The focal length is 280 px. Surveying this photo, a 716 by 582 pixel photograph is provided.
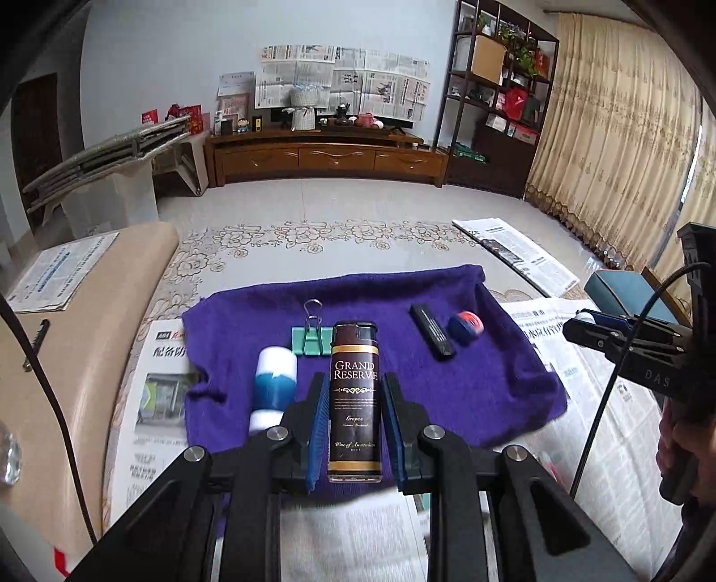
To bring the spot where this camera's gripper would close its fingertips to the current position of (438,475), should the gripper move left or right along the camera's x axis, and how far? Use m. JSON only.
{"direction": "right", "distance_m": 0.022}

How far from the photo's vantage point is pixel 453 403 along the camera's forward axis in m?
0.240

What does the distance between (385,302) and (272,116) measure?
6.367 ft

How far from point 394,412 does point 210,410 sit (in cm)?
16.4

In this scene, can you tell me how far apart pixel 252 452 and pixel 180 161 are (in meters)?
2.070

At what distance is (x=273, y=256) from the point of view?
0.388 m

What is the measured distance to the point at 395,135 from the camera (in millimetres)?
1701

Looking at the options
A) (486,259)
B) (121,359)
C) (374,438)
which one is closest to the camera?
(374,438)

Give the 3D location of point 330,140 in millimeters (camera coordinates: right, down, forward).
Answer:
(-167, -1212, 1680)

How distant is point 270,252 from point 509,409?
0.377m

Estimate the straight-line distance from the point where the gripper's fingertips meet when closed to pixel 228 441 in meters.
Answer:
0.129

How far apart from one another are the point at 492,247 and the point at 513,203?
88.61 inches

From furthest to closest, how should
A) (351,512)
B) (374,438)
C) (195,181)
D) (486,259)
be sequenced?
1. (195,181)
2. (486,259)
3. (351,512)
4. (374,438)

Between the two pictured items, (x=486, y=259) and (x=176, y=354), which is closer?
(x=176, y=354)

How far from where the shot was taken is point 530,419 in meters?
0.202

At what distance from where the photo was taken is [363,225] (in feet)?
1.575

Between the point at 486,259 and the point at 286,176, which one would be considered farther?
the point at 286,176

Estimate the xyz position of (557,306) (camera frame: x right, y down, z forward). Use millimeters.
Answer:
(340, -8, 367)

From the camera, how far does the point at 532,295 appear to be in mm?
391

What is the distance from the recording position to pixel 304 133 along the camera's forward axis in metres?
1.560

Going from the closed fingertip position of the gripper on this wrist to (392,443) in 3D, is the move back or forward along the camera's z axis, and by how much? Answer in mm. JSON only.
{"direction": "back", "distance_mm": 51}

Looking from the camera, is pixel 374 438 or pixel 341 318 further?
pixel 341 318

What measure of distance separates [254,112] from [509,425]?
2220 millimetres

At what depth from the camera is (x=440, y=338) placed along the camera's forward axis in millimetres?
282

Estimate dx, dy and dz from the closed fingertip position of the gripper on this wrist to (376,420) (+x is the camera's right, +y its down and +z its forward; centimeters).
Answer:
(1.0, 1.0, -2.2)

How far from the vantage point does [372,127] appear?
5.322 feet

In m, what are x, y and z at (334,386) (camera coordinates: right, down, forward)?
(-0.008, 0.032, 0.115)
